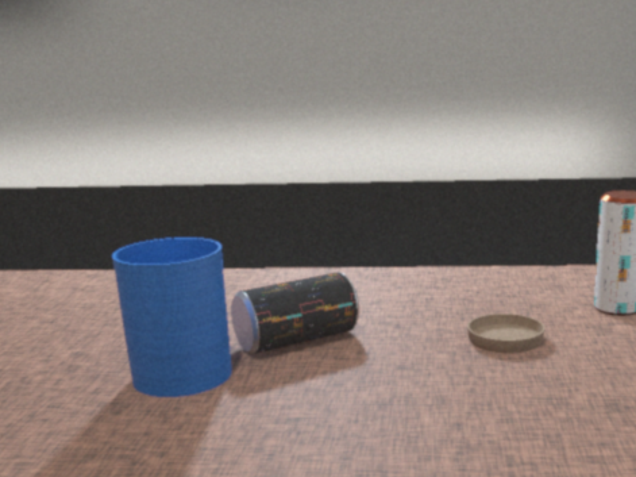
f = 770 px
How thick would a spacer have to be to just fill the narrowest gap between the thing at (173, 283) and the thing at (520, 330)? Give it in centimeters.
24.4
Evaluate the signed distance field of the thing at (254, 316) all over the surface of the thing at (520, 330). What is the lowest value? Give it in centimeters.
11.5
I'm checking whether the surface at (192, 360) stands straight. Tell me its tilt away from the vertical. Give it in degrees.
1
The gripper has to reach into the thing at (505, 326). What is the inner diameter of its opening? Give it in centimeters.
7.6
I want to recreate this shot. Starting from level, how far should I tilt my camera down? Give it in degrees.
14
